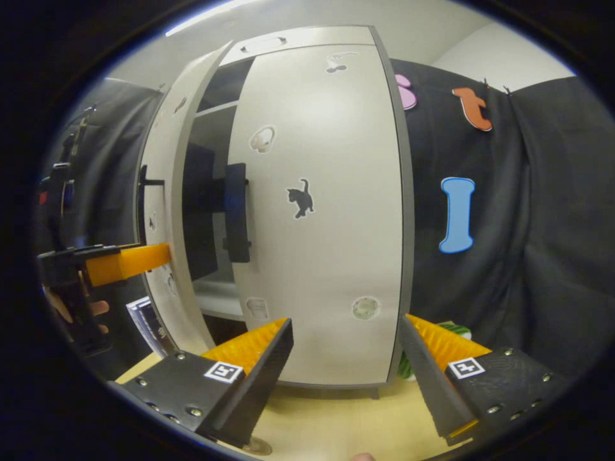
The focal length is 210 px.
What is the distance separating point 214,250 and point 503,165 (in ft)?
3.691

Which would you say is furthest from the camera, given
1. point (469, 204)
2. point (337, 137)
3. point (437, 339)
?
point (469, 204)

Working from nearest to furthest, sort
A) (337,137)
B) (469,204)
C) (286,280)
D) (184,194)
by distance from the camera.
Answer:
(337,137)
(286,280)
(184,194)
(469,204)

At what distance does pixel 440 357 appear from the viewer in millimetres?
69

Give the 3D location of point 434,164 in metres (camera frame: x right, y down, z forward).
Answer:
(0.410, -0.256, 0.555)

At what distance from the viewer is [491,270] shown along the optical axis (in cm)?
54.5

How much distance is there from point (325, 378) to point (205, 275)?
454 mm

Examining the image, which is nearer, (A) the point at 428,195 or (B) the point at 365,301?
(B) the point at 365,301

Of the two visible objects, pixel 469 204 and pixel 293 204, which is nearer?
pixel 293 204

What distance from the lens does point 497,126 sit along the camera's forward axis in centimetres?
45.9

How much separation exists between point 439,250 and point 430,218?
0.436 ft

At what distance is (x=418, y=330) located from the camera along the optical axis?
0.348 feet

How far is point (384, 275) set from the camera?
10.31 inches

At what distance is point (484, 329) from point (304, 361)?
2.941 ft

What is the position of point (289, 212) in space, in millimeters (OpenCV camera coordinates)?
(-24, -27, 278)

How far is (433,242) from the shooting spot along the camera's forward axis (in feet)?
1.930

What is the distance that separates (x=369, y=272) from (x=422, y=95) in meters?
0.770

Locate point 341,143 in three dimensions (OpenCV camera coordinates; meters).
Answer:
(0.043, -0.135, 0.255)

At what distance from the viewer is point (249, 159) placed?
0.921 ft

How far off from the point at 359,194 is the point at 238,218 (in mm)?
160

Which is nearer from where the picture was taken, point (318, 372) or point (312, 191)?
point (312, 191)

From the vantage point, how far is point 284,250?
285 mm

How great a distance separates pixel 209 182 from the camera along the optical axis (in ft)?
1.942
